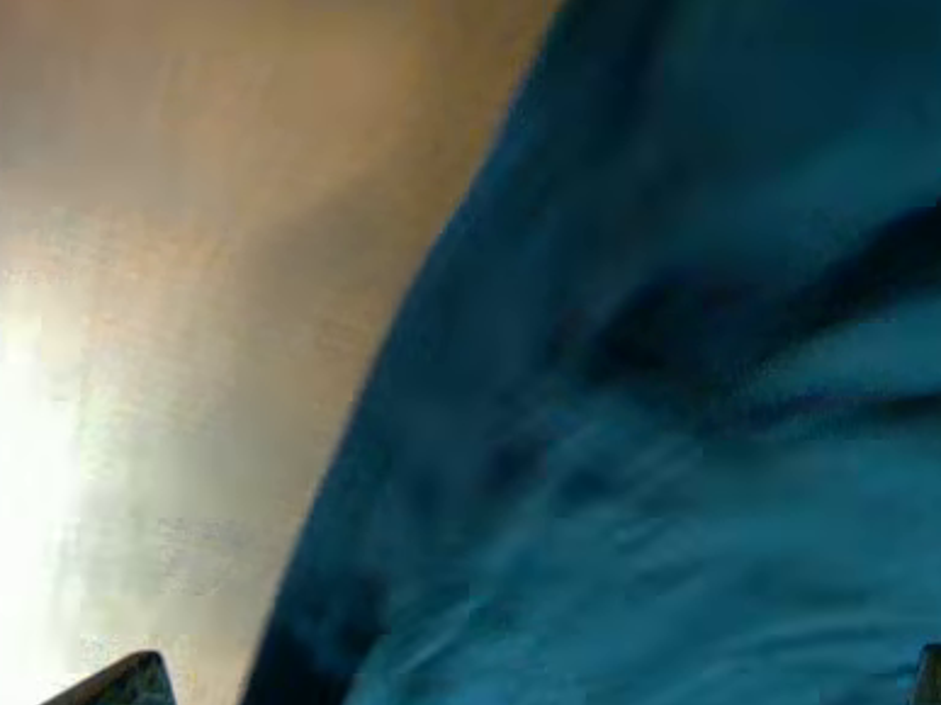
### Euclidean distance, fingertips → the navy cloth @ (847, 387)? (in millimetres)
94 mm, roughly.

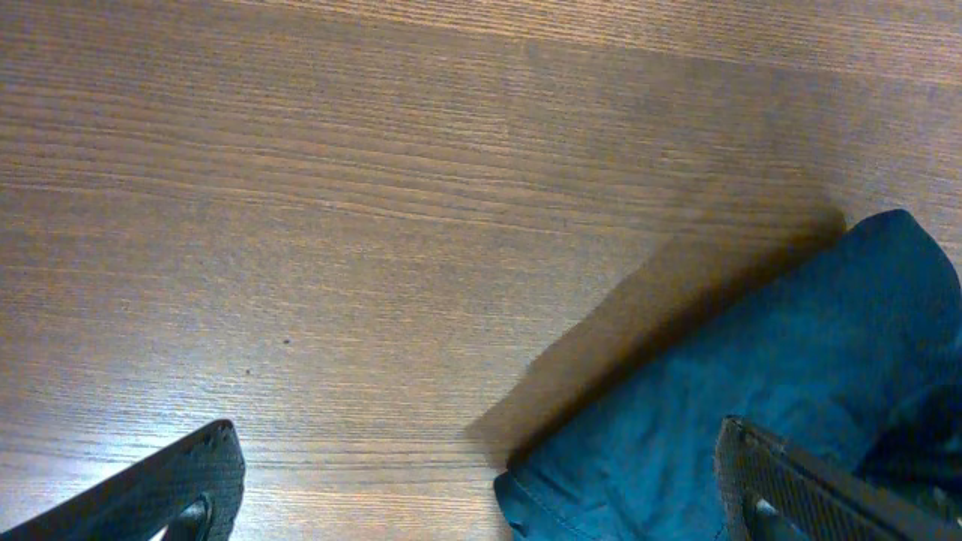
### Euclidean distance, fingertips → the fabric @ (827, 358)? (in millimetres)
252 mm, roughly.

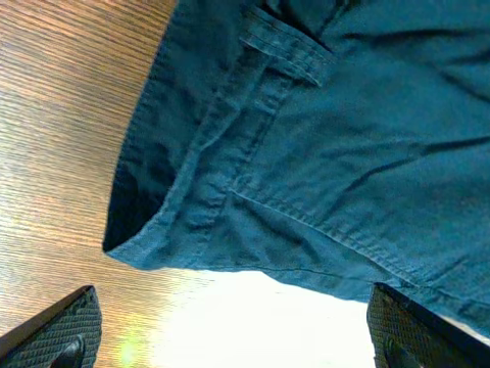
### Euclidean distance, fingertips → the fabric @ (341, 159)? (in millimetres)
88 mm, roughly.

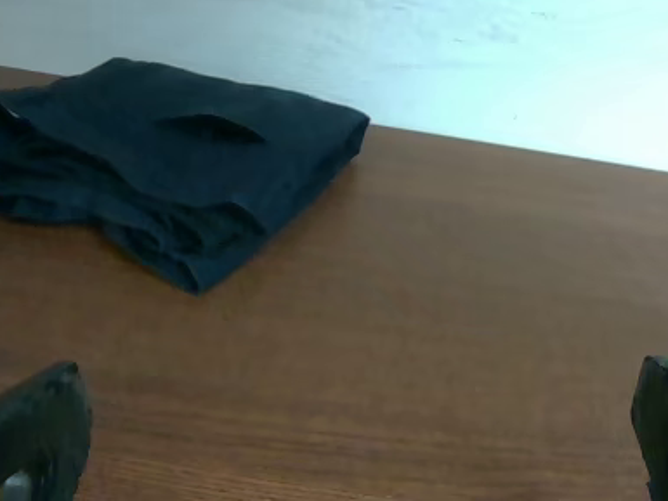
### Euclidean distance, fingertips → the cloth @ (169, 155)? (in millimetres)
366 mm, roughly.

